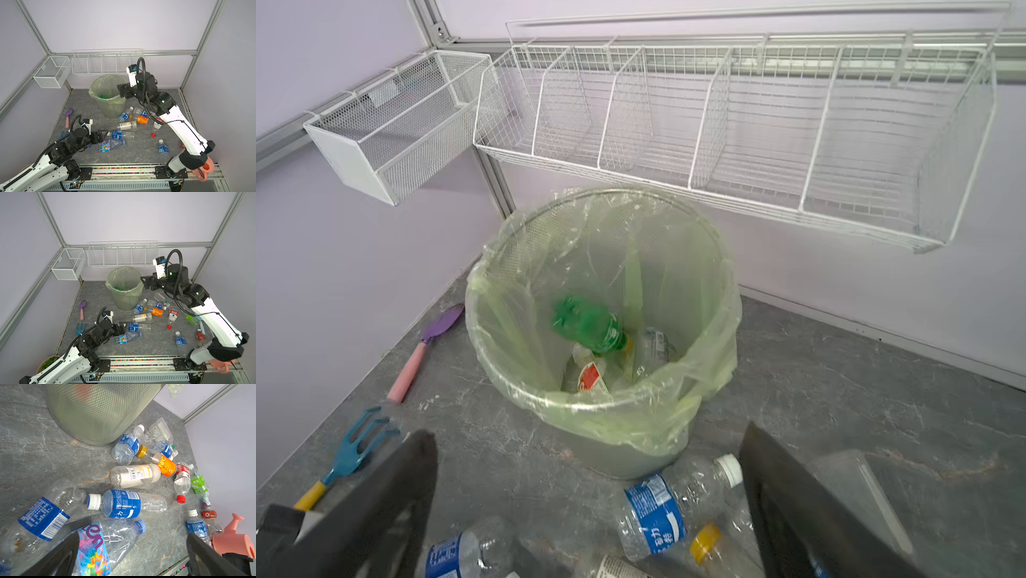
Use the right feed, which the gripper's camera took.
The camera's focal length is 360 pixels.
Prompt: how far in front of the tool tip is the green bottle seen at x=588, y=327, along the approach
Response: 13.8in along the approach axis.

